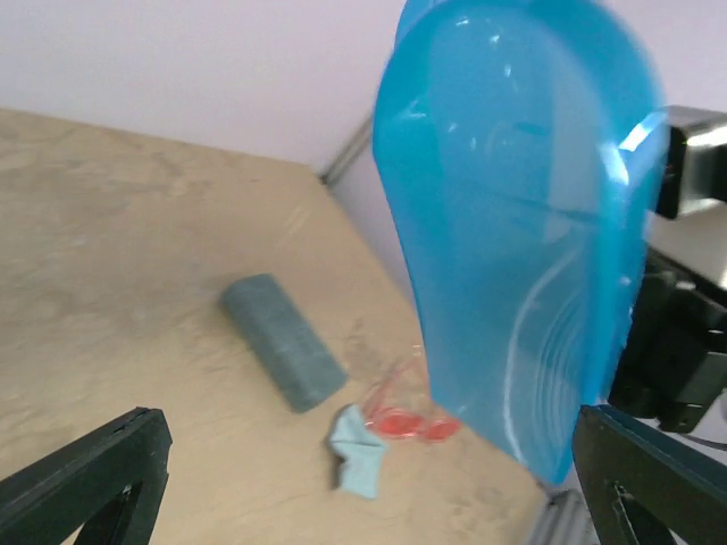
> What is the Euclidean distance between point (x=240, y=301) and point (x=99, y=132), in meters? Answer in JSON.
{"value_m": 0.293}
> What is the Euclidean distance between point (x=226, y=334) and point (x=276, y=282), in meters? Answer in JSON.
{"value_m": 0.087}
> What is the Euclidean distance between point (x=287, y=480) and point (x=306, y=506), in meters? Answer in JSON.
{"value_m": 0.028}
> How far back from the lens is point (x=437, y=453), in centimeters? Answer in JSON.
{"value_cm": 56.9}
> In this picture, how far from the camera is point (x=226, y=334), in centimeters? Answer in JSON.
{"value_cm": 47.2}
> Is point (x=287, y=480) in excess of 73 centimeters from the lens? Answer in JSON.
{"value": false}
